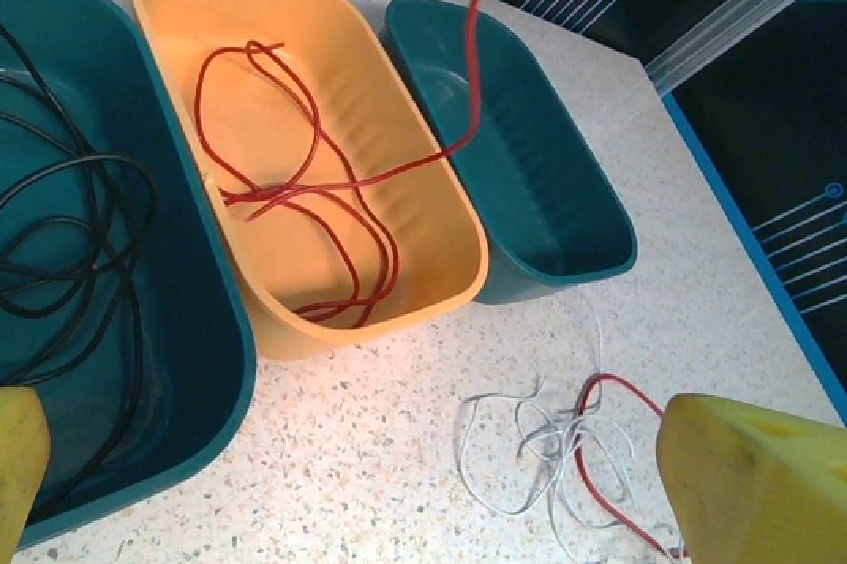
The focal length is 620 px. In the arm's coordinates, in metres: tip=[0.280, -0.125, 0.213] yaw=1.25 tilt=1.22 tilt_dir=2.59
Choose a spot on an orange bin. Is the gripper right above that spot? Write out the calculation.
Orange bin: at (199, 3)
Going straight down, the gripper lands: below the picture
Offset right in the picture ≈ -0.015 m
Offset up in the picture ≈ 0.306 m
Picture right, in the arm's axes = (cos(yaw), sin(yaw)) = (cos(1.25), sin(1.25)) = (0.315, 0.949)
Picture up, in the arm's axes = (-sin(yaw), cos(yaw)) = (-0.949, 0.315)
Move = offset right × picture right + offset up × picture up = -0.015 × (0.315, 0.949) + 0.306 × (-0.949, 0.315) = (-0.295, 0.082) m
New position = tip + move = (0.280, -0.125) + (-0.295, 0.082) = (-0.015, -0.043) m
Distance to move = √((-0.295)² + 0.082²) = 0.306 m
Lined up (within 0.02 m)? 0.306 ≥ 0.02, so no
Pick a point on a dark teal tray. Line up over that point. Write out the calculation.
Dark teal tray: at (542, 196)
Going straight down, the gripper lands: below the picture
Offset right in the picture ≈ 0.292 m
Offset up in the picture ≈ 0.293 m
Picture right, in the arm's axes = (cos(yaw), sin(yaw)) = (cos(1.25), sin(1.25)) = (0.315, 0.949)
Picture up, in the arm's axes = (-sin(yaw), cos(yaw)) = (-0.949, 0.315)
Move = offset right × picture right + offset up × picture up = 0.292 × (0.315, 0.949) + 0.293 × (-0.949, 0.315) = (-0.186, 0.369) m
New position = tip + move = (0.280, -0.125) + (-0.186, 0.369) = (0.094, 0.244) m
Distance to move = √((-0.186)² + 0.369²) = 0.413 m
Lined up to begin with (within 0.02 m)? 0.413 ≥ 0.02, so no
